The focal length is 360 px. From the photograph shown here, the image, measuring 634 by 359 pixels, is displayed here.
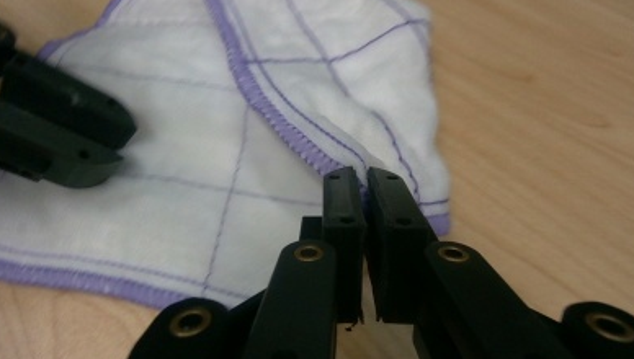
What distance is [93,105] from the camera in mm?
113

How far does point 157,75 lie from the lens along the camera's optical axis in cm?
15.9

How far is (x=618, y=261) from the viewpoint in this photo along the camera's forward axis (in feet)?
0.431

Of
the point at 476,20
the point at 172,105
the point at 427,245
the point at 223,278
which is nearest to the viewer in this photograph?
the point at 427,245

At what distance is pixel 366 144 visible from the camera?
138 millimetres

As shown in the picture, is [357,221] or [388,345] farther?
[388,345]

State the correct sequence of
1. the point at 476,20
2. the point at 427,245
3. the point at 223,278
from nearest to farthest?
the point at 427,245 → the point at 223,278 → the point at 476,20

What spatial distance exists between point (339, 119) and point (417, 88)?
4.3cm

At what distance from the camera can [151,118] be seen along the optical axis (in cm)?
14.3

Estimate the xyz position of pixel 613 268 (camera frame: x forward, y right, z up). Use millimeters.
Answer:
(130, 111, -34)

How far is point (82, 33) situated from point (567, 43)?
0.887 feet

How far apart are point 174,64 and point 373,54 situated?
0.095 meters

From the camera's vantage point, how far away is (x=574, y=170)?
155mm

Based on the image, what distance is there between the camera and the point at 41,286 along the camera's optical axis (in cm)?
11.2

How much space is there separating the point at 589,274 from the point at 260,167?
128 millimetres

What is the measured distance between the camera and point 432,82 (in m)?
0.182

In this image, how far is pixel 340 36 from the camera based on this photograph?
0.610 ft

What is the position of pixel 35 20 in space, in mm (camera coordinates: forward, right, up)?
(195, -153, 86)

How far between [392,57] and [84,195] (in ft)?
0.469

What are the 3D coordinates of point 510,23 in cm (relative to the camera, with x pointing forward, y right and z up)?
(21.6, 12.0, 9.7)

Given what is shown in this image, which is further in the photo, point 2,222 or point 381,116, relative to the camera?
point 381,116

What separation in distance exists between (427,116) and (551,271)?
77 millimetres

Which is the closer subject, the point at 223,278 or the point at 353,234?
the point at 353,234
